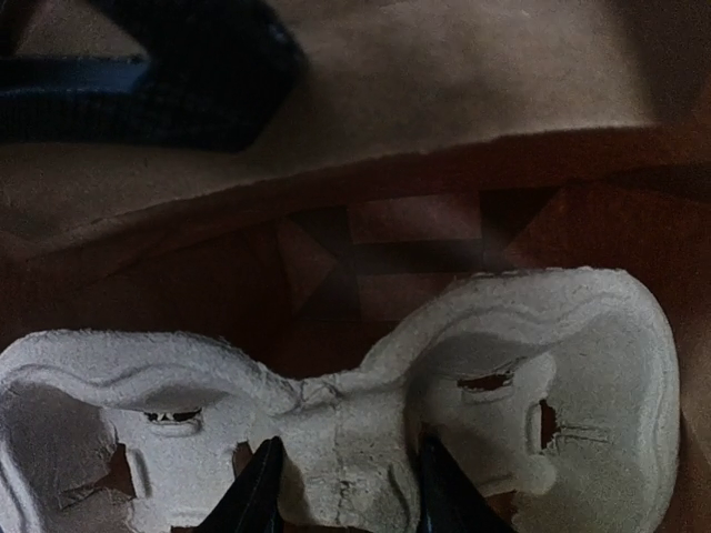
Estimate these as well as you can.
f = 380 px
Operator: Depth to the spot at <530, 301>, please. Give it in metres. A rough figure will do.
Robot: Around 0.06 m.
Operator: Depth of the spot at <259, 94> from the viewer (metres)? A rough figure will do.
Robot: Around 0.04 m.
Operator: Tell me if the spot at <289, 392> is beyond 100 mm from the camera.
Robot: No.
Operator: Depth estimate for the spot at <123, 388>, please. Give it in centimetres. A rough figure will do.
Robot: Around 7 cm.
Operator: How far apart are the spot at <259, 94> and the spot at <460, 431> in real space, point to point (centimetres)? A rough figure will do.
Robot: Around 9 cm.
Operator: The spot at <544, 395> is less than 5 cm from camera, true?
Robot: No.
